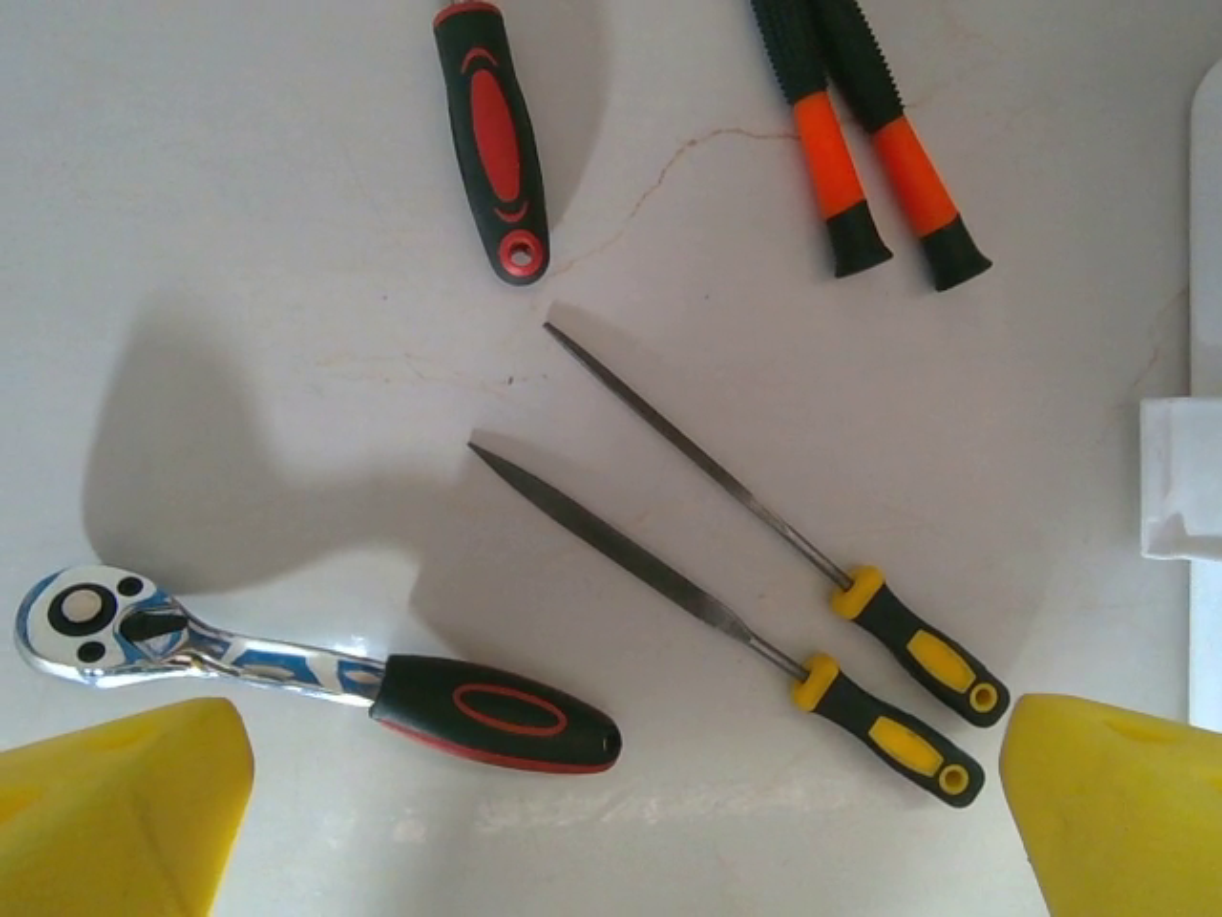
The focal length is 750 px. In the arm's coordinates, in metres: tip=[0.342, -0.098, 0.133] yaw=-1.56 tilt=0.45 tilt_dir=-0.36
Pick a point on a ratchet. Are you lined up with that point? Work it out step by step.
Ratchet: at (287, 679)
Going straight down, the gripper lands at: (552, 574)
Offset right in the image ≈ -0.068 m
Offset up in the image ≈ -0.022 m
Image right, in the arm's axes = (cos(yaw), sin(yaw)) = (cos(-1.56), sin(-1.56)) = (0.011, -1.000)
Image up, in the arm's axes = (-sin(yaw), cos(yaw)) = (1.000, 0.011)
Move = offset right · image right + offset up · image up = -0.068 · (0.011, -1.000) + (-0.022) · (1.000, 0.011) = (-0.023, 0.068) m
New position = tip + move = (0.342, -0.098) + (-0.023, 0.068) = (0.319, -0.030) m
Distance to move = √((-0.023)² + 0.068²) = 0.072 m
Lined up (within 0.02 m)? 0.072 ≥ 0.02, so no
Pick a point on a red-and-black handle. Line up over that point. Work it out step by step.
Red-and-black handle: at (493, 134)
Going straight down, the gripper lands at: (552, 574)
Offset right in the image ≈ -0.014 m
Offset up in the image ≈ 0.110 m
Image right, in the arm's axes = (cos(yaw), sin(yaw)) = (cos(-1.56), sin(-1.56)) = (0.011, -1.000)
Image up, in the arm's axes = (-sin(yaw), cos(yaw)) = (1.000, 0.011)
Move = offset right · image right + offset up · image up = -0.014 · (0.011, -1.000) + 0.110 · (1.000, 0.011) = (0.110, 0.015) m
New position = tip + move = (0.342, -0.098) + (0.110, 0.015) = (0.452, -0.083) m
Distance to move = √(0.110² + 0.015²) = 0.111 m
Already lined up (within 0.02 m)? 0.111 ≥ 0.02, so no
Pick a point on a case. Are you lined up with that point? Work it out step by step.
Case: at (1184, 478)
Going straight down, the gripper lands at: (552, 574)
Offset right in the image ≈ 0.195 m
Offset up in the image ≈ 0.022 m
Image right, in the arm's axes = (cos(yaw), sin(yaw)) = (cos(-1.56), sin(-1.56)) = (0.011, -1.000)
Image up, in the arm's axes = (-sin(yaw), cos(yaw)) = (1.000, 0.011)
Move = offset right · image right + offset up · image up = 0.195 · (0.011, -1.000) + 0.022 · (1.000, 0.011) = (0.024, -0.195) m
New position = tip + move = (0.342, -0.098) + (0.024, -0.195) = (0.366, -0.293) m
Distance to move = √(0.024² + (-0.195)²) = 0.196 m
Lined up (within 0.02 m)? 0.196 ≥ 0.02, so no
